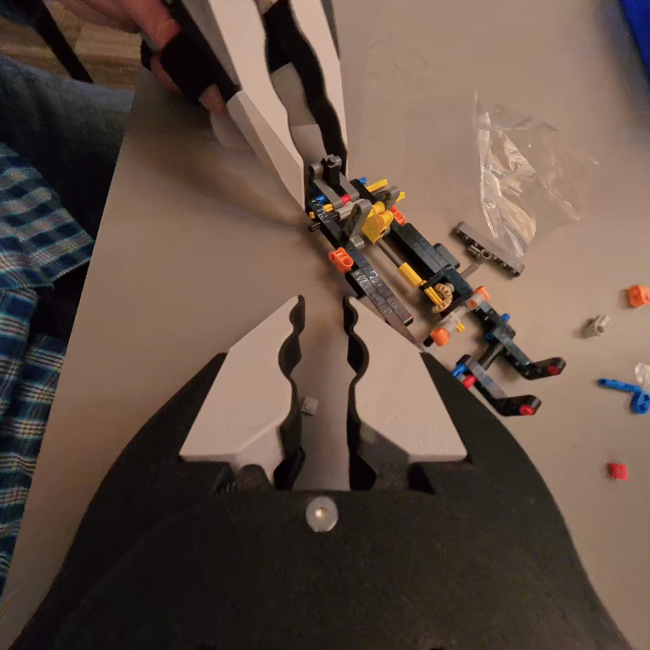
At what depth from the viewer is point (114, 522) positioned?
51mm

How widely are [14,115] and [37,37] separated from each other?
1531 millimetres

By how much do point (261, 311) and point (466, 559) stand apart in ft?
0.496

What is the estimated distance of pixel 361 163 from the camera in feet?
0.684

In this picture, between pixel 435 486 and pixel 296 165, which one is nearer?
pixel 435 486

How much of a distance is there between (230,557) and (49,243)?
28.5 centimetres

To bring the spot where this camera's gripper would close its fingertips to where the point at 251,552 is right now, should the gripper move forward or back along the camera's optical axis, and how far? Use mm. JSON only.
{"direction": "back", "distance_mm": 108}

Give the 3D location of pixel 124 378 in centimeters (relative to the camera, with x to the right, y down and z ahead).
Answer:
(-11.5, 3.1, 15.6)

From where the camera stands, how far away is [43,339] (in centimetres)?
17.6

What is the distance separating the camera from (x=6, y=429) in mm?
157

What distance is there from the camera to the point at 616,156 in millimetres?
231

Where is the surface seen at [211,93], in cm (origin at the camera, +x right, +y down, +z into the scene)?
(-6.0, -12.2, 14.4)

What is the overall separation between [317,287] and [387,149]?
0.130 meters

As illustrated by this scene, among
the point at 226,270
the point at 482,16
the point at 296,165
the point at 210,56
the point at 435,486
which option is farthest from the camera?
the point at 482,16

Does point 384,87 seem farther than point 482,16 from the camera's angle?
No

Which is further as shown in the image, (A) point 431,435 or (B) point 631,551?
(B) point 631,551

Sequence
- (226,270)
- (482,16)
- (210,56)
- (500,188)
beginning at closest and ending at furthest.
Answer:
(210,56) → (226,270) → (500,188) → (482,16)

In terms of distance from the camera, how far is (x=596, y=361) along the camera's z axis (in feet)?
0.599

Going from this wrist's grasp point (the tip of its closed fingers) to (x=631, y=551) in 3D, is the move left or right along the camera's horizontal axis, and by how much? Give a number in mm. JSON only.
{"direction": "right", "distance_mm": 173}

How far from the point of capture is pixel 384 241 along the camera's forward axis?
18.1 cm

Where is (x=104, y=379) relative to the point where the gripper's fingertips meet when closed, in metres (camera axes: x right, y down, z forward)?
(-0.126, 0.046, 0.003)

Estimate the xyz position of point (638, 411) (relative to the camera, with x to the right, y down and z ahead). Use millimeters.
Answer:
(198, 54, 172)

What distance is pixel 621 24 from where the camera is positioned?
276mm

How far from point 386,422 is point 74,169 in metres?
0.351

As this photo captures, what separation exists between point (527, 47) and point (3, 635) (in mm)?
541

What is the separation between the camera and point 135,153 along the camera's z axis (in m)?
0.193

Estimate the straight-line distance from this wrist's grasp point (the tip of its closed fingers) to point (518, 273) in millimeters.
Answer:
142
